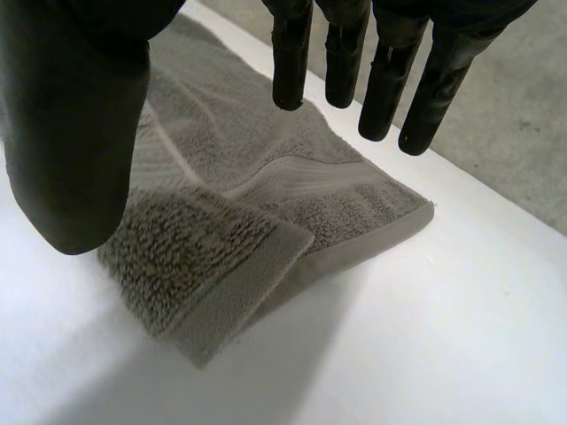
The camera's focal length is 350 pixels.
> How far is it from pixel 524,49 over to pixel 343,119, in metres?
0.280 m
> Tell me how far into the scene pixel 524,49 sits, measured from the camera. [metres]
0.506 m
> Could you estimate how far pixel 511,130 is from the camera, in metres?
0.548 m
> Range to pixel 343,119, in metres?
0.530 m
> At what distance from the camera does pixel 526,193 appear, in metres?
0.568 m
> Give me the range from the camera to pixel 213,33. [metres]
0.593 m
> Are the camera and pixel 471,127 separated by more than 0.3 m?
yes
